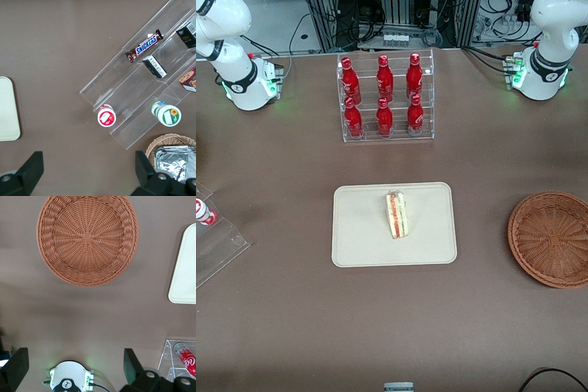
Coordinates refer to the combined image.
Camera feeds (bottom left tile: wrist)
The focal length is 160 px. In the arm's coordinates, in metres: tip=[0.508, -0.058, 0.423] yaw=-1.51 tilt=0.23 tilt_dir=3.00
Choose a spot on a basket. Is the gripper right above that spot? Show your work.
Basket: at (87, 238)
Going straight down, the gripper lands at: (90, 267)
Offset right in the picture ≈ -0.009 m
Offset up in the picture ≈ 0.095 m
Picture right, in the arm's axes = (cos(yaw), sin(yaw)) = (cos(-1.51), sin(-1.51)) = (0.061, -0.998)
Picture up, in the arm's axes = (-sin(yaw), cos(yaw)) = (0.998, 0.061)
Move = offset right × picture right + offset up × picture up = -0.009 × (0.061, -0.998) + 0.095 × (0.998, 0.061) = (0.094, 0.015) m
New position = tip + move = (0.508, -0.058) + (0.094, 0.015) = (0.602, -0.043) m
Distance to move = √(0.094² + 0.015²) = 0.095 m
Lined up (within 0.02 m)? 0.095 ≥ 0.02, so no
